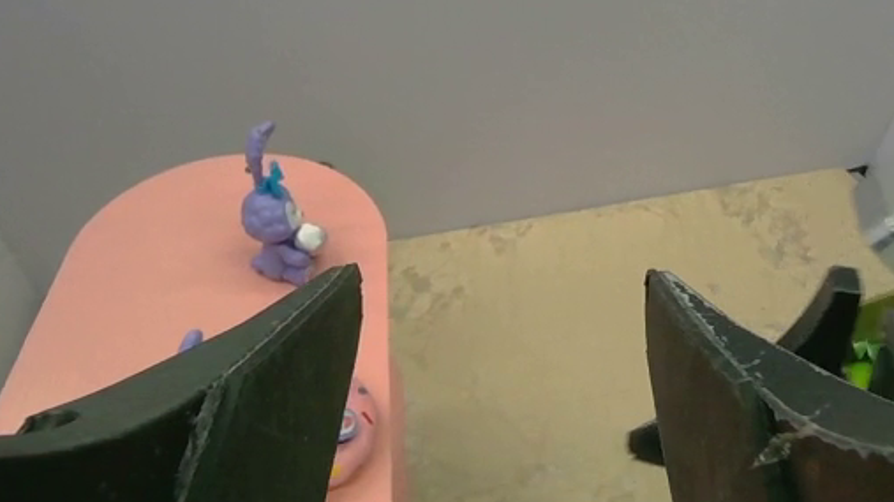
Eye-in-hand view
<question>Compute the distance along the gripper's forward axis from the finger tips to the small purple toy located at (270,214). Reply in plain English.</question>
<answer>Estimated 14.3 cm.</answer>
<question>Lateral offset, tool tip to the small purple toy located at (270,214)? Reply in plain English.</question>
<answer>About 13.2 cm left.</answer>
